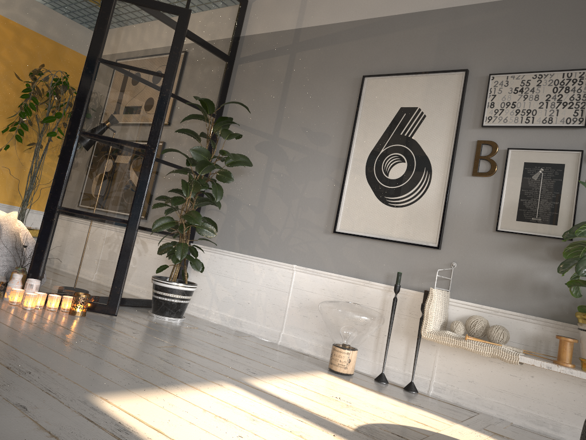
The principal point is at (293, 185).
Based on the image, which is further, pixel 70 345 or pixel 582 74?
pixel 582 74

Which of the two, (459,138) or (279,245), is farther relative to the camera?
(279,245)

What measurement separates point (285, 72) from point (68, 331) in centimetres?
269

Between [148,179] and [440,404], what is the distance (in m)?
2.40

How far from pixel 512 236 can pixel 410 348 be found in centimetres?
95

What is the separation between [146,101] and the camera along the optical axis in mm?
3718

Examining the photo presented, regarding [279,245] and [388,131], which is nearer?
[388,131]

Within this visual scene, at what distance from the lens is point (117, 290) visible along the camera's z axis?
3.53 m

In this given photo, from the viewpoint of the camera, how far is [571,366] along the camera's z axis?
250 centimetres

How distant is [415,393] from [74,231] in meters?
2.50

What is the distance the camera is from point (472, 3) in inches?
140

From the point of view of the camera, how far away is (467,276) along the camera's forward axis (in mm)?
3148

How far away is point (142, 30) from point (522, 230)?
2.96m

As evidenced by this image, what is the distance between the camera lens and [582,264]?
2.43m

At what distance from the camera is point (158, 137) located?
3.69 m

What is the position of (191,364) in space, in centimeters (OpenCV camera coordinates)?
(-53, 94, 266)

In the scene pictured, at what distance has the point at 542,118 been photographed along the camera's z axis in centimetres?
309

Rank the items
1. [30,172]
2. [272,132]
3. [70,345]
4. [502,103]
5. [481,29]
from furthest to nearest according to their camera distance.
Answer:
1. [30,172]
2. [272,132]
3. [481,29]
4. [502,103]
5. [70,345]

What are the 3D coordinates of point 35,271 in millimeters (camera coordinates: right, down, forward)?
(-1760, 587, 3464)

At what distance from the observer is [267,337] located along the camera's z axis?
388cm

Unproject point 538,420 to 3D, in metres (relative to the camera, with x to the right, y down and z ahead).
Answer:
(1.33, 1.27, 2.74)

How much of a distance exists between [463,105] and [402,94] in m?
0.47

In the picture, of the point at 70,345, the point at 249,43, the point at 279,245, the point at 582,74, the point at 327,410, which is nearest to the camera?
the point at 327,410
